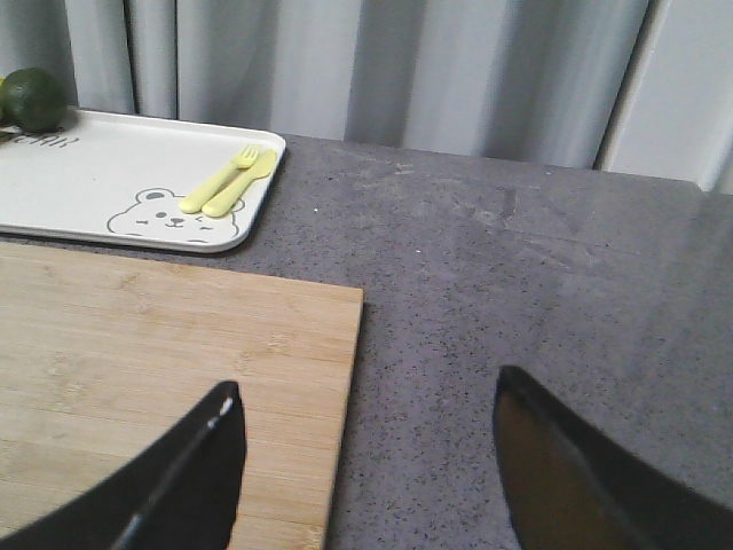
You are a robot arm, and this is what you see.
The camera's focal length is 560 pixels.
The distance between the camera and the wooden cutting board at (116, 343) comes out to 37 centimeters.
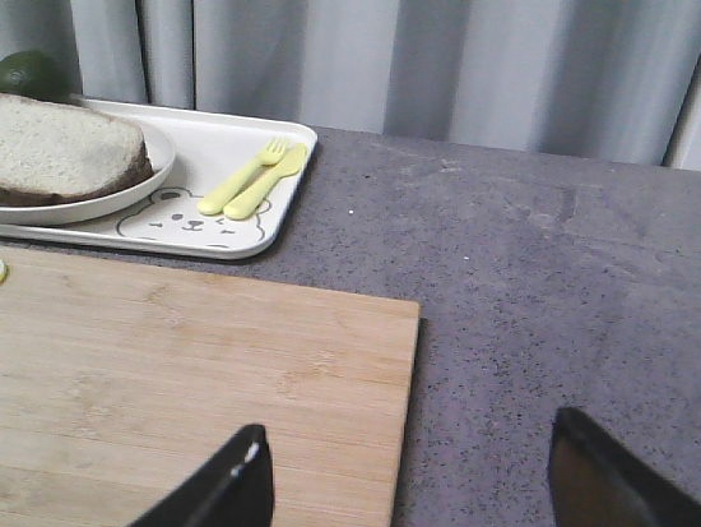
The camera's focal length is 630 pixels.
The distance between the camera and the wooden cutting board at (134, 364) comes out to 36 centimeters.
